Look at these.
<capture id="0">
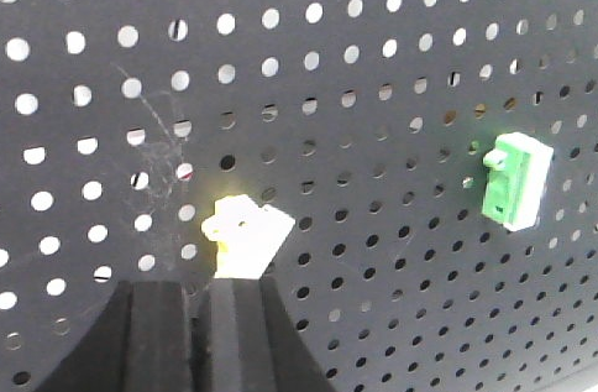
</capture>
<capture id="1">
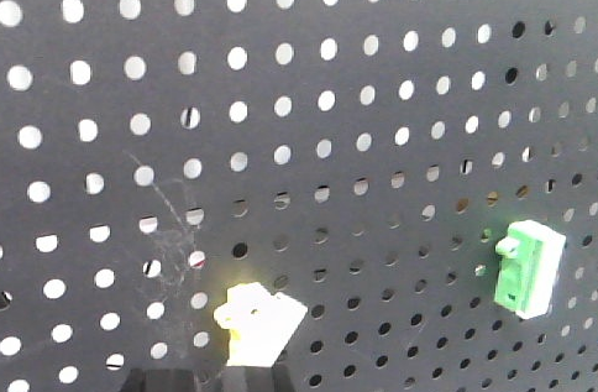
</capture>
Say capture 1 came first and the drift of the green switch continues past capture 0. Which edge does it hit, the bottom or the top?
the top
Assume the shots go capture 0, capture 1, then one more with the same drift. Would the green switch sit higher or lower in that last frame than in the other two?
lower
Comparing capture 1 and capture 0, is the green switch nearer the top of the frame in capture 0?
yes
